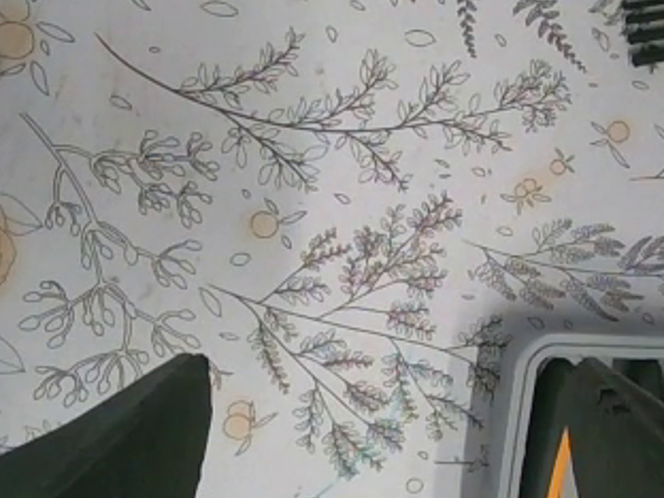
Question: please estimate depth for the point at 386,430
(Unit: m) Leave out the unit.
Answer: 0.296

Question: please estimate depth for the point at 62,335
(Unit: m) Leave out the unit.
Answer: 0.270

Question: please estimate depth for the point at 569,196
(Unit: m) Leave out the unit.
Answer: 0.299

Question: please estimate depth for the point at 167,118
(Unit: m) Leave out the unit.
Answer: 0.268

